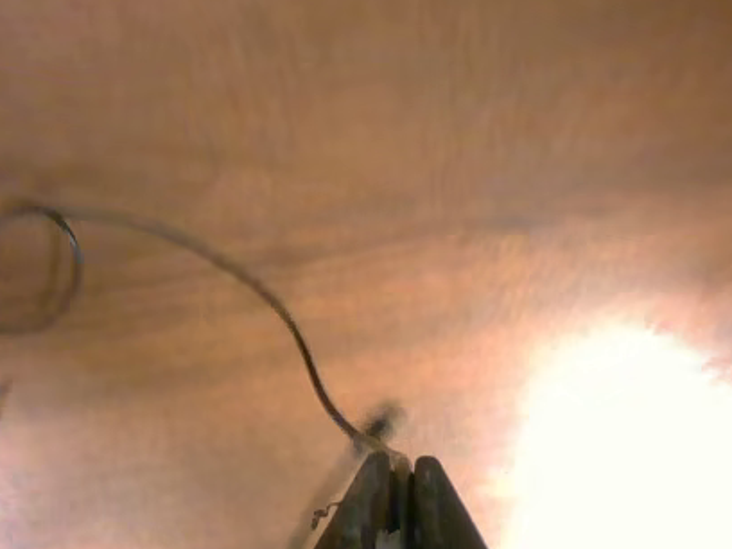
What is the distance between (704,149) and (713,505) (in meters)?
0.26

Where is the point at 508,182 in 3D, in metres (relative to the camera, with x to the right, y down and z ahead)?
(0.095, -0.061, 0.380)

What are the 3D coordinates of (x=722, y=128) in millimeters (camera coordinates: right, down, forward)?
(240, -99, 372)

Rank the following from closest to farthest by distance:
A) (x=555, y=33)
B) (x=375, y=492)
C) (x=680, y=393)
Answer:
(x=375, y=492) < (x=555, y=33) < (x=680, y=393)

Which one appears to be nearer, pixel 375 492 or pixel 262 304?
pixel 375 492

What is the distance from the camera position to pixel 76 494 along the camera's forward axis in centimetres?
41.7

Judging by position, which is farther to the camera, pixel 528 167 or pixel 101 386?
pixel 101 386

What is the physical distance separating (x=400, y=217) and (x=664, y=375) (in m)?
0.22

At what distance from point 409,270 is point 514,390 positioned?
11.2 centimetres

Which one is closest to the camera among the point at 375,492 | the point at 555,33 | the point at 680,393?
the point at 375,492

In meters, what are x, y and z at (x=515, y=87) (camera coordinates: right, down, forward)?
(0.098, -0.122, 0.371)

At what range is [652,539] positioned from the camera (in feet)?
1.36

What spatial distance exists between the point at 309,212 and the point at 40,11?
20.6 cm

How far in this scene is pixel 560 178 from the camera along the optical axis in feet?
1.24

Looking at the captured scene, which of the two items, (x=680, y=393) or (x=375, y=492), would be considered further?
(x=680, y=393)

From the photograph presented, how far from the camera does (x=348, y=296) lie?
1.290 feet

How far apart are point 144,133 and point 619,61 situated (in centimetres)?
31.1

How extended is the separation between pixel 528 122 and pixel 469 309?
13.0 cm

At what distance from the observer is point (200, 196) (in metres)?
0.39

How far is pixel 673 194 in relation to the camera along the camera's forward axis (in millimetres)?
379

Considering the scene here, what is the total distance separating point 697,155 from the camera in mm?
375

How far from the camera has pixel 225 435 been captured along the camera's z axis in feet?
1.34

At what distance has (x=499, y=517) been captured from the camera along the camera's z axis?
415 millimetres
